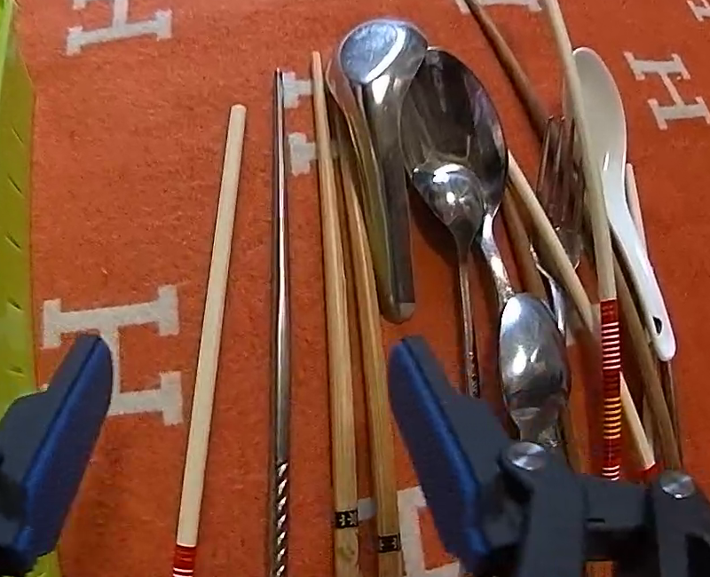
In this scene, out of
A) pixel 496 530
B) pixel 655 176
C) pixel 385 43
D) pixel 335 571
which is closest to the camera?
pixel 496 530

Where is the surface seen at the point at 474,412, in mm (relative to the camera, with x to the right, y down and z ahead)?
(22, 23, 97)

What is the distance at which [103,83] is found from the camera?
0.18 m

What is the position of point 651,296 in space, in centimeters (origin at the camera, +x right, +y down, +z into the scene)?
(11.1, 0.6, 18.2)

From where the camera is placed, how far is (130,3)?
7.79 inches

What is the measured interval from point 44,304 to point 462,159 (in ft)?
0.49

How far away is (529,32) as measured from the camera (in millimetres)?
225

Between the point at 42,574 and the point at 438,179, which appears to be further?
the point at 438,179

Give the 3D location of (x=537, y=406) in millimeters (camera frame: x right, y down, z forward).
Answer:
(59, 38, 165)

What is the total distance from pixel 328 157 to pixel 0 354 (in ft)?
0.41

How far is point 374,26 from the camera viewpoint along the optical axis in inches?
7.48

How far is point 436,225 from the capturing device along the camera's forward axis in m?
0.19

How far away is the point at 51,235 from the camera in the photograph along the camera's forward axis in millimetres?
166

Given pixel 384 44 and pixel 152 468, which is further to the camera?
pixel 384 44

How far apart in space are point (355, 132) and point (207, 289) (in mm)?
71

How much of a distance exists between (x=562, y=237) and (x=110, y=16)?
0.670ft

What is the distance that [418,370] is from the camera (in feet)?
0.35

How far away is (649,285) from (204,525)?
6.73 inches

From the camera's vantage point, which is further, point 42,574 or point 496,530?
point 42,574

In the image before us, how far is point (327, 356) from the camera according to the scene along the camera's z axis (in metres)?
0.17

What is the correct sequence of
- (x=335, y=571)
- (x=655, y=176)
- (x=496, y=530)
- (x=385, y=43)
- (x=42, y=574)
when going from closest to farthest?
(x=496, y=530) → (x=42, y=574) → (x=335, y=571) → (x=385, y=43) → (x=655, y=176)

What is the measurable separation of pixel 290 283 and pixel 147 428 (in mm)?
65

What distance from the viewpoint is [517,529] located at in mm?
74
